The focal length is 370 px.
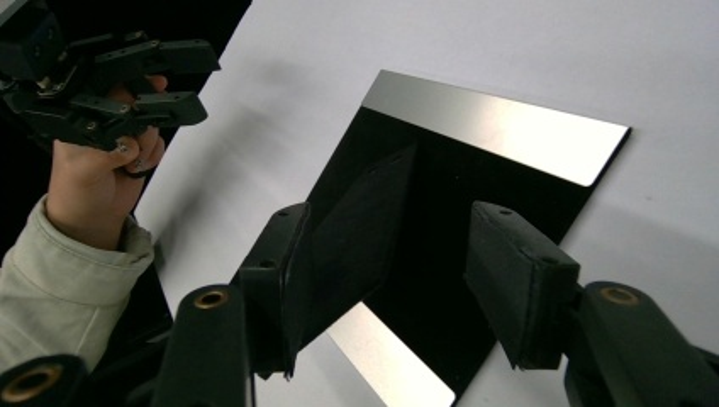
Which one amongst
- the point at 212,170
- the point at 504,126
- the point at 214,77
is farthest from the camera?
the point at 214,77

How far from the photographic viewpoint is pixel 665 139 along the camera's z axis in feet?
0.462

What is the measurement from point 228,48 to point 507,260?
47.8 cm

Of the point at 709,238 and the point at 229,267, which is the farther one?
the point at 229,267

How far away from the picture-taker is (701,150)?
133 millimetres

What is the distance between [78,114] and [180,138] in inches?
8.60

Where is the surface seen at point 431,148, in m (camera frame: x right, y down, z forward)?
(0.041, -0.031, 0.208)

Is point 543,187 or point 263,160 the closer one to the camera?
point 543,187

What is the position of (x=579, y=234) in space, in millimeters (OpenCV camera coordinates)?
(89, 13, 149)

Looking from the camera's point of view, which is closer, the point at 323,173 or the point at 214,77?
the point at 323,173

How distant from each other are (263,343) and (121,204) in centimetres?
32.4

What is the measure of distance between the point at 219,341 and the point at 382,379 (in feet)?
0.474

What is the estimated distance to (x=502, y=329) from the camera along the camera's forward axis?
0.082 metres

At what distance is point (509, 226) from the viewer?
0.086 metres

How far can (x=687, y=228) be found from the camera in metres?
0.128

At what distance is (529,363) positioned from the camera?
7.3 centimetres

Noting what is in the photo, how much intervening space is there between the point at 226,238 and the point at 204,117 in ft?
0.355

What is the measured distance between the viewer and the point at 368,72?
0.273 meters

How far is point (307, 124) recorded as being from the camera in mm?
299

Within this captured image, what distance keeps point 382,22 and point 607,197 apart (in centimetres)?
20.9

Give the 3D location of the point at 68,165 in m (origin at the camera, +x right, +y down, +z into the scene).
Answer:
(-0.223, -0.029, 0.281)

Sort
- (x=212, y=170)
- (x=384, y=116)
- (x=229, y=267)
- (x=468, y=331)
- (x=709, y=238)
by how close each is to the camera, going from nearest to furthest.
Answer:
(x=709, y=238) < (x=468, y=331) < (x=384, y=116) < (x=229, y=267) < (x=212, y=170)

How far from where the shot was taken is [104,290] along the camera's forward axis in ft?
1.109
